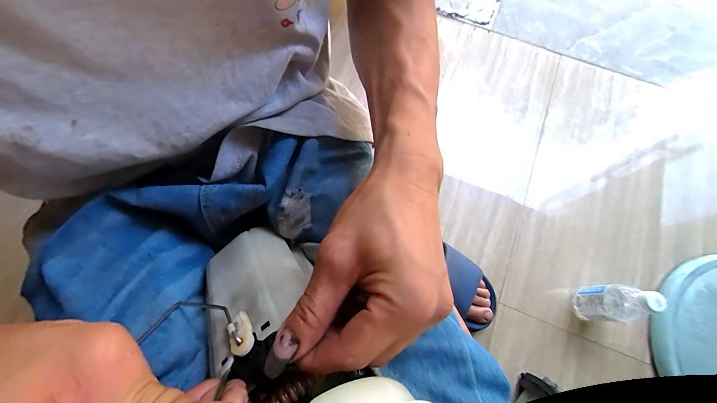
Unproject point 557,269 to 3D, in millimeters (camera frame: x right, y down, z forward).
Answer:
(401, 137, 632)

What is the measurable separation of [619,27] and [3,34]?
3.823 ft

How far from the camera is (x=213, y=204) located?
0.812 ft

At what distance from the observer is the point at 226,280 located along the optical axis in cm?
23.9

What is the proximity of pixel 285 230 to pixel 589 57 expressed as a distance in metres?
0.937

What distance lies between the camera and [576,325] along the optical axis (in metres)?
0.598

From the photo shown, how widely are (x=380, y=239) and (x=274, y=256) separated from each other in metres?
0.116

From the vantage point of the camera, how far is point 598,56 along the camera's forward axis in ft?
2.636

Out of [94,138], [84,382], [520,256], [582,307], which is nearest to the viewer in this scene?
[84,382]

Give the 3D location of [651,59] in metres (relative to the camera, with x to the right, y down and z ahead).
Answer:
(0.730, -0.355, 0.779)

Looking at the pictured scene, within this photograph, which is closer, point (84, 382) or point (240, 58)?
point (84, 382)

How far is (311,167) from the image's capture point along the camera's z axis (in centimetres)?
27.5

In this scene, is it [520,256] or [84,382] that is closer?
[84,382]

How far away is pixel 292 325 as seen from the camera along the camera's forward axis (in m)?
0.172

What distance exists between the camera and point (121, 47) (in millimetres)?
184

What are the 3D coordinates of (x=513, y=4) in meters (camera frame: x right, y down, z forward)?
(0.432, -0.549, 0.872)

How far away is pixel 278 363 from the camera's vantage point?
0.548 feet

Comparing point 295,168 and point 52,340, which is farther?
point 295,168

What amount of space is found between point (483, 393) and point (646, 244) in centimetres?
64.9

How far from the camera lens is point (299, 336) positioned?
0.169 m

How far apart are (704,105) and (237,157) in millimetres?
1013

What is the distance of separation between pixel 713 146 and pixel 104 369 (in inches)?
41.60

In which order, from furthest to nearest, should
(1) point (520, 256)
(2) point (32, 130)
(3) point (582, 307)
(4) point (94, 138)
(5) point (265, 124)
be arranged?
(1) point (520, 256), (3) point (582, 307), (5) point (265, 124), (4) point (94, 138), (2) point (32, 130)
